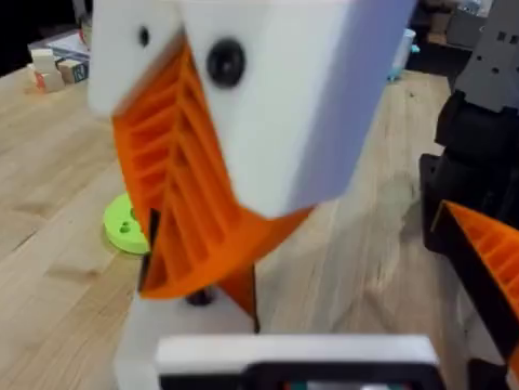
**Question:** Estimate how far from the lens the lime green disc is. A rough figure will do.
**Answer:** Approximately 381 mm.

